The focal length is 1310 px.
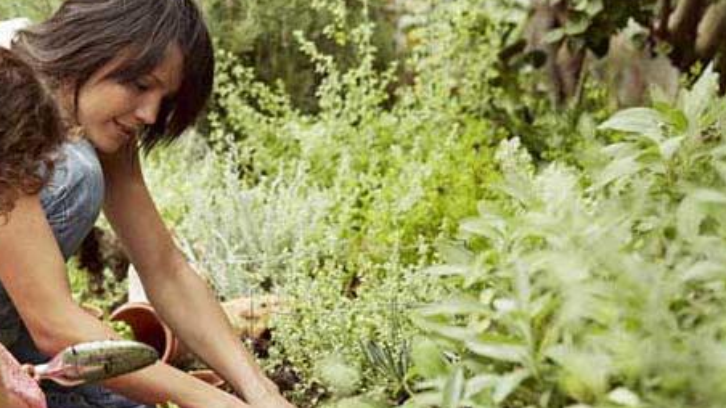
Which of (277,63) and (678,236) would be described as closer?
(678,236)

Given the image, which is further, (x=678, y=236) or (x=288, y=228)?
(x=288, y=228)

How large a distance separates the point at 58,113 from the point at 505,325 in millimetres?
928

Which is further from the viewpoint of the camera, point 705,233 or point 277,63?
point 277,63

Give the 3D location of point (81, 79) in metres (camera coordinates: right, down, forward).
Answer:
(-0.54, -0.24, 2.49)

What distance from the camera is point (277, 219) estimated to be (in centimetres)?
341

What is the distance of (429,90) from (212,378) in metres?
1.31

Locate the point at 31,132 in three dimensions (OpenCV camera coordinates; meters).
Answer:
(-0.53, -0.12, 2.08)

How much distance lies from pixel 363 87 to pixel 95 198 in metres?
1.27

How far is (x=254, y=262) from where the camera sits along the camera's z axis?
340 cm

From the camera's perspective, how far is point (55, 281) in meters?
2.32

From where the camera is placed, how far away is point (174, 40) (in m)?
2.50

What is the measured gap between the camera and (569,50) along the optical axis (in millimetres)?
3861

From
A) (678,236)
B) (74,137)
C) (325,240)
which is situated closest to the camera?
(678,236)

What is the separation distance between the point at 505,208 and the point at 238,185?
1529 millimetres

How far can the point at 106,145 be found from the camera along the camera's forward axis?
2564mm

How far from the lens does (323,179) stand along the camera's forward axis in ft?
12.3

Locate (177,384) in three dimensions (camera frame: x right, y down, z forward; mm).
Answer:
(-327, 319, 2300)

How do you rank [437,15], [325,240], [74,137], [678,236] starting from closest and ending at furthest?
[678,236]
[74,137]
[325,240]
[437,15]

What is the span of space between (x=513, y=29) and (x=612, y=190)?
2484 mm

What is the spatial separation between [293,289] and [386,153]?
0.95m

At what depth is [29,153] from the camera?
2.09 metres

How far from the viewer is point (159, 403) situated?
97.9 inches
